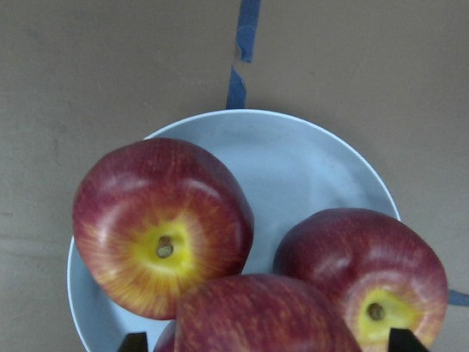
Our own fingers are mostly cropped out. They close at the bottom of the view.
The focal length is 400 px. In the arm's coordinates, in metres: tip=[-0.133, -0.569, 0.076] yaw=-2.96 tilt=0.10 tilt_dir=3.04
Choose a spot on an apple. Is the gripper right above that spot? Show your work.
Apple: pixel (269, 335)
Going straight down, the gripper lands at: (245, 278)
Offset right in the image ≈ -0.006 m (measured in the arm's xy plane; from this camera angle, the point appears right of the landing spot)
Offset up in the image ≈ 0.024 m (measured in the arm's xy plane; from this camera angle, the point appears below the landing spot)
Image right, in the arm's axes = (cos(yaw), sin(yaw)) = (cos(-2.96), sin(-2.96)) = (-0.984, -0.181)
Image up, in the arm's axes = (-sin(yaw), cos(yaw)) = (0.181, -0.984)
Move = offset right × image right + offset up × image up = -0.006 × (-0.984, -0.181) + 0.024 × (0.181, -0.984) = (0.010, -0.023) m
Target = tip + move = (-0.133, -0.569) + (0.010, -0.023) = (-0.123, -0.592) m
Length of the move = √(0.010² + (-0.023)²) = 0.025 m
Lined up (within 0.02 m)? 0.025 ≥ 0.02, so no
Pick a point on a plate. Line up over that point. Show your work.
Plate: pixel (295, 162)
Going straight down, the gripper lands at: (245, 278)
Offset right in the image ≈ 0.028 m
Offset up in the image ≈ 0.068 m
Image right, in the arm's axes = (cos(yaw), sin(yaw)) = (cos(-2.96), sin(-2.96)) = (-0.984, -0.181)
Image up, in the arm's axes = (-sin(yaw), cos(yaw)) = (0.181, -0.984)
Move = offset right × image right + offset up × image up = 0.028 × (-0.984, -0.181) + 0.068 × (0.181, -0.984) = (-0.015, -0.072) m
Target = tip + move = (-0.133, -0.569) + (-0.015, -0.072) = (-0.148, -0.641) m
Length of the move = √((-0.015)² + (-0.072)²) = 0.074 m
Lined up to begin with (within 0.02 m)? 0.074 ≥ 0.02, so no
